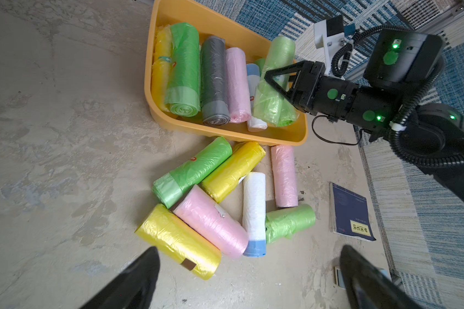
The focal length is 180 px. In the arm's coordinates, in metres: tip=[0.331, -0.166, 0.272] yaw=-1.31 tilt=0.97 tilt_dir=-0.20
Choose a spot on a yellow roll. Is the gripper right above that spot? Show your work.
Yellow roll: at (163, 230)
Where the gripper would land: (170, 234)
Gap right in the image ~ -0.009 m
Gap up in the image ~ 0.005 m
Image right, in the arm's axes = (cos(yaw), sin(yaw)) = (cos(-1.31), sin(-1.31)) = (0.258, -0.966)
Image up, in the arm's axes = (-sin(yaw), cos(yaw)) = (0.966, 0.258)
Move = gap right * image right + gap up * image up = -0.009 * (0.258, -0.966) + 0.005 * (0.966, 0.258) = (0.003, 0.010) m
Goal = tip + move = (0.331, -0.166) + (0.003, 0.010) = (0.334, -0.156) m
Length of the move = sqrt(0.003**2 + 0.010**2) = 0.010 m
Lined up (within 0.02 m)? 0.010 < 0.02, so yes
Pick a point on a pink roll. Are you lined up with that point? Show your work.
Pink roll: at (198, 211)
Where the gripper would land: (170, 234)
Gap right in the image ~ 0.035 m
Gap up in the image ~ 0.030 m
Image right, in the arm's axes = (cos(yaw), sin(yaw)) = (cos(-1.31), sin(-1.31)) = (0.258, -0.966)
Image up, in the arm's axes = (-sin(yaw), cos(yaw)) = (0.966, 0.258)
Move = gap right * image right + gap up * image up = 0.035 * (0.258, -0.966) + 0.030 * (0.966, 0.258) = (0.038, -0.026) m
Goal = tip + move = (0.331, -0.166) + (0.038, -0.026) = (0.369, -0.192) m
Length of the move = sqrt(0.038**2 + (-0.026)**2) = 0.046 m
Lined up (within 0.02 m)? 0.046 >= 0.02, so no
